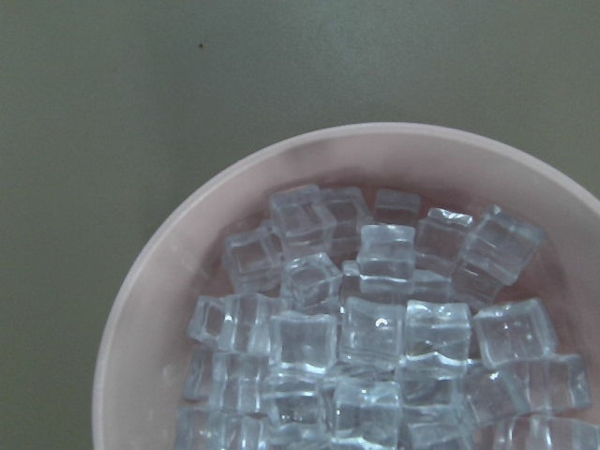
Prompt: depth of the surface at 262,97
Use a full sentence.
Response: The image puts the surface at 262,97 at a depth of 0.250 m.

Prompt: Does the gap between the lens and the surface at 287,347 exceed 0.078 m? Yes or no?
Response: yes

Prompt: From where the camera sits, does the surface at 518,173 lie nearer than the surface at 215,234? Yes or no?
Response: yes

Prompt: depth from camera for the surface at 145,331
Use a full sentence.
Response: The surface at 145,331 is at a depth of 0.167 m.

Prompt: Measure how far the surface at 215,234 and the surface at 570,385 are from each other. Use a full sentence.
Response: The Euclidean distance from the surface at 215,234 to the surface at 570,385 measures 0.155 m.

